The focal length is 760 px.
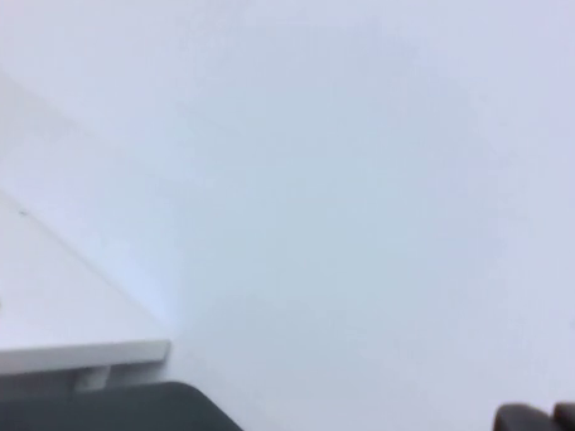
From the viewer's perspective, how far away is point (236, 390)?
952mm

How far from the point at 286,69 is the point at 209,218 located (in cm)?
21.3

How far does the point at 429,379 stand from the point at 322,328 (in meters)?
0.139

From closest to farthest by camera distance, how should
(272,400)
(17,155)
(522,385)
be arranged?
(522,385), (272,400), (17,155)

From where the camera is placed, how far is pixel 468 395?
2.489 ft

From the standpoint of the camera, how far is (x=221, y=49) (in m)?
0.963

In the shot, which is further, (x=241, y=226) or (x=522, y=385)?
(x=241, y=226)

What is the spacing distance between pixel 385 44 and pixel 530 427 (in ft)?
2.427

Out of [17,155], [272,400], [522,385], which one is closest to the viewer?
[522,385]

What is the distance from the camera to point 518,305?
725 mm

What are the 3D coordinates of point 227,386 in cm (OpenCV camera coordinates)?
(-7.6, 21.8, 96.2)

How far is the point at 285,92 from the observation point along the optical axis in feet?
2.945

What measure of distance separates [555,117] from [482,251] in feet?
0.451

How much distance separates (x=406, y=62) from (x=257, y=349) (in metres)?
0.379

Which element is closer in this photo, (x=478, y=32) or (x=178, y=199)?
(x=478, y=32)

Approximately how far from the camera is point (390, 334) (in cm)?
81.1

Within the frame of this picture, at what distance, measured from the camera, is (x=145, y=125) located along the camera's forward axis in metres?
1.049

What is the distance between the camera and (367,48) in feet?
2.710

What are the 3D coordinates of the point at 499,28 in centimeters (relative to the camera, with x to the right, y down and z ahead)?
(19.6, -17.3, 73.6)

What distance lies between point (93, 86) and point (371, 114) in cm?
47.8

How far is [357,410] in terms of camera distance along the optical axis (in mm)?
839

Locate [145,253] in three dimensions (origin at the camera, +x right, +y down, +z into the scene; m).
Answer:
(-0.198, 0.053, 1.054)

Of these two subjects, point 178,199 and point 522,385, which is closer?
point 522,385
